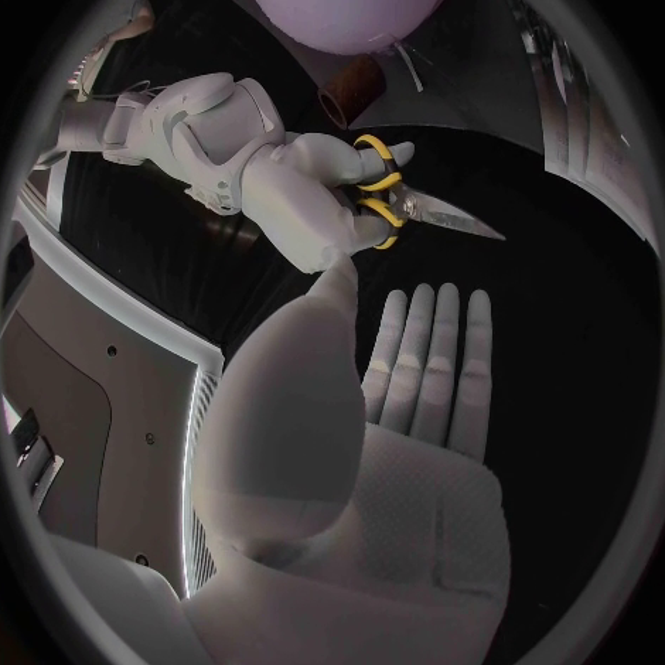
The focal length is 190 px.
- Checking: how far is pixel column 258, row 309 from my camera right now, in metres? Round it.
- 1.27 m.
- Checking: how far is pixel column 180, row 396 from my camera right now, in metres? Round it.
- 1.08 m.
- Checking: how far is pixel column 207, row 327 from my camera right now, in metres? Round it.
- 1.42 m.
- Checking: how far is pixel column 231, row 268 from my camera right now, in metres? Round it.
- 1.23 m.
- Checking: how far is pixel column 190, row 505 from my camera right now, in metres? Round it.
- 0.80 m.
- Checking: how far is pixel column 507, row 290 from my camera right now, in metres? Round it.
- 0.33 m.
